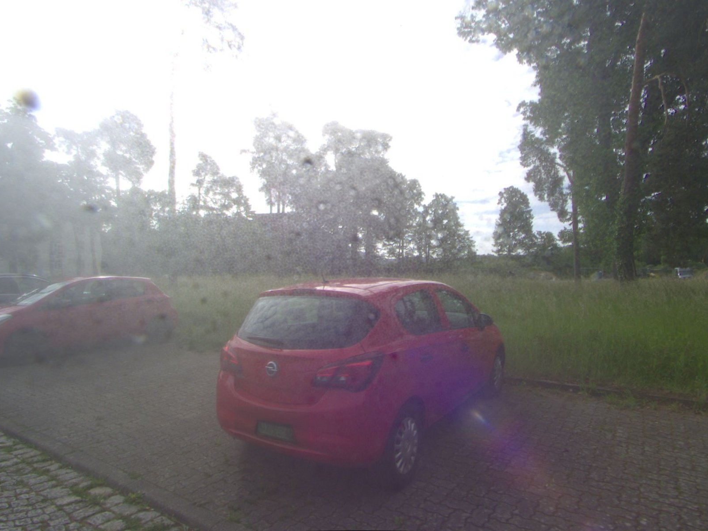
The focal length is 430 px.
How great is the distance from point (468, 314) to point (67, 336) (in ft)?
24.8

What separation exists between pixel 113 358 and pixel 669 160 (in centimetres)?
1896

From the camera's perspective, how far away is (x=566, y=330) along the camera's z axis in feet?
20.4

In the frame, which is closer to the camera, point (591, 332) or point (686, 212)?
point (591, 332)

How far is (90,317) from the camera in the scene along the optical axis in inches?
336

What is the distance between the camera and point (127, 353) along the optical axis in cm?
844

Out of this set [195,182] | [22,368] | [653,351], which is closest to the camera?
[653,351]

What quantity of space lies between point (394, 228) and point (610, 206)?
96.2 ft

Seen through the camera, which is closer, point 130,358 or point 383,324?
point 383,324

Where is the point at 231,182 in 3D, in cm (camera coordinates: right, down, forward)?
(-2084, -1345, 7426)

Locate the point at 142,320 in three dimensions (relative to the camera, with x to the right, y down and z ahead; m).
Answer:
(-4.57, 1.15, 9.40)

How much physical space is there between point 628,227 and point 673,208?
426cm

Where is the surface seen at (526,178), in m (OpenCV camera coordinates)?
(17.65, -8.46, 44.33)

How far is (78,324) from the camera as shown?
27.5ft

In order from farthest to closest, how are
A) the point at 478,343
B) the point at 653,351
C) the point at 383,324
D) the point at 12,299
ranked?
the point at 12,299 > the point at 653,351 > the point at 478,343 > the point at 383,324

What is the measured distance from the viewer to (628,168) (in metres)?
20.5

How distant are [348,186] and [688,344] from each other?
55.8 meters

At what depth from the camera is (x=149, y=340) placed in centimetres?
956

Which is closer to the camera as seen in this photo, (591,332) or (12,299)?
(591,332)

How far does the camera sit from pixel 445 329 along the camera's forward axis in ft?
13.2

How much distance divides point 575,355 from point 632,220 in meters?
18.8

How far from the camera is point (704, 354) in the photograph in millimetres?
5171

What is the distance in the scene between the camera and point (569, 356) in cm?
587
